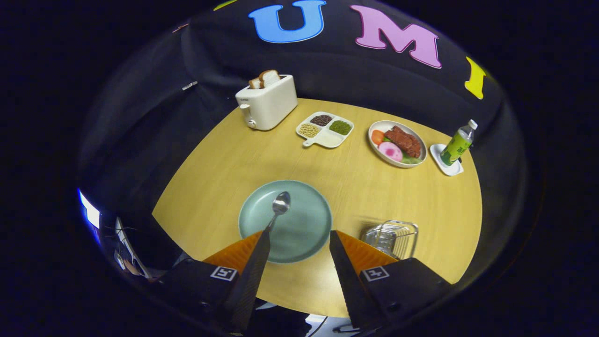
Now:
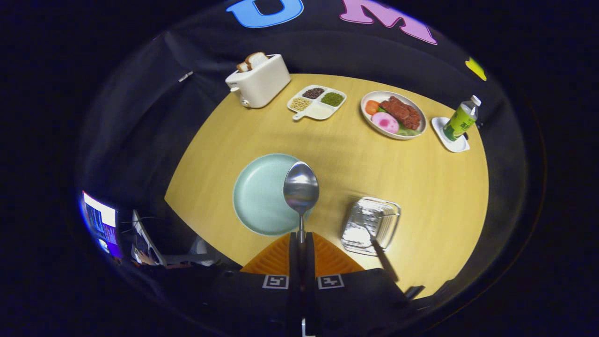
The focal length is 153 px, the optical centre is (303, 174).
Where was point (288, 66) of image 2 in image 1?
[296, 89]
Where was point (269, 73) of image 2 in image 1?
[280, 93]
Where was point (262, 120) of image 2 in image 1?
[269, 144]
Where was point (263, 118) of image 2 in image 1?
[269, 142]
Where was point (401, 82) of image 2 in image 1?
[402, 111]
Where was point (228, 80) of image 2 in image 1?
[239, 95]
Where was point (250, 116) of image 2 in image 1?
[255, 138]
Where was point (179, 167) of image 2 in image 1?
[173, 183]
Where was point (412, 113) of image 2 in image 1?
[414, 142]
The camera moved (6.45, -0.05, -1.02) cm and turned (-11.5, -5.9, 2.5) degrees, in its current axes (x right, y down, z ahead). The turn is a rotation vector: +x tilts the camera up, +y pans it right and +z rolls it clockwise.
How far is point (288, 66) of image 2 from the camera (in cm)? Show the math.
In image 1: (296, 89)
Lens distortion: too large to triangulate
Depth ≈ 53.4 cm
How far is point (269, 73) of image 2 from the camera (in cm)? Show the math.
In image 1: (280, 93)
Lens distortion: too large to triangulate
Depth ≈ 39.3 cm
